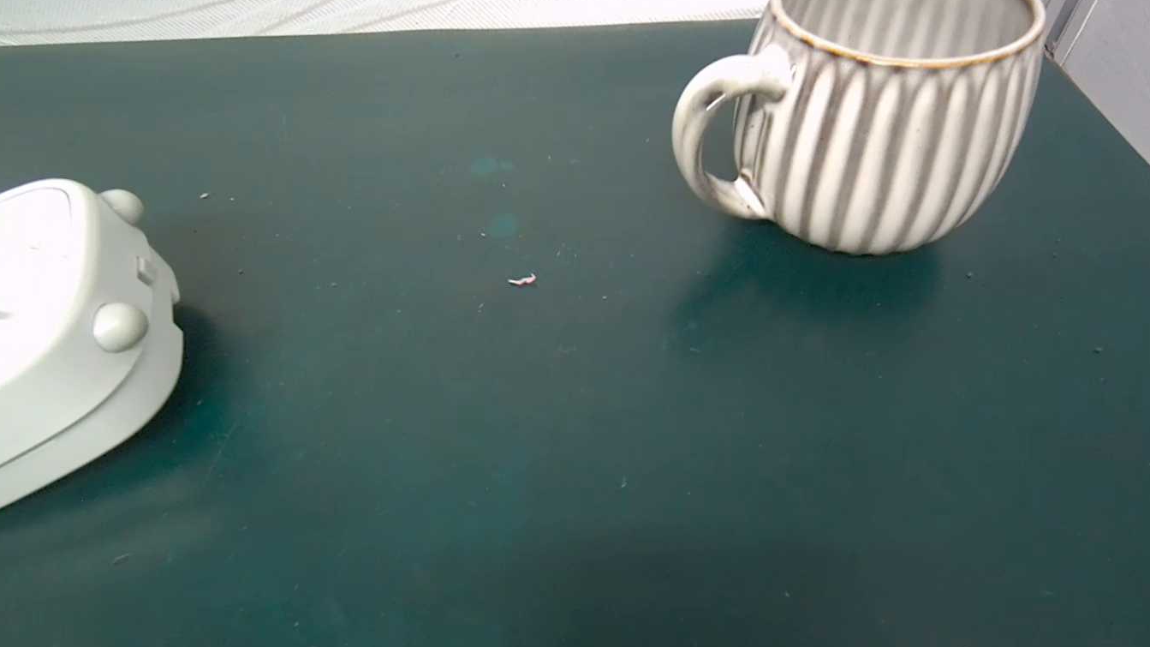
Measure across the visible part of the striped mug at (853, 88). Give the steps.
True size ≈ 9.9 cm
Endpoints: (749, 51), (1016, 146)
Size in the image = √((1016 − 749)² + (146 − 51)²) = 283 px
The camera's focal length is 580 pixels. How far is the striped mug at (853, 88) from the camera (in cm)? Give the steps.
Distance = focal length × true size ÷ size in the image = 580 × 9.9 ÷ 283 = 20.3 cm
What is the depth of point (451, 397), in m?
0.210
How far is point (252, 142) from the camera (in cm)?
31.2
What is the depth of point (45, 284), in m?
0.183
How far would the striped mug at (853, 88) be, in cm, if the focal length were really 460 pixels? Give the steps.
Distance = focal length × true size ÷ size in the image = 460 × 9.9 ÷ 283 = 16.1 cm
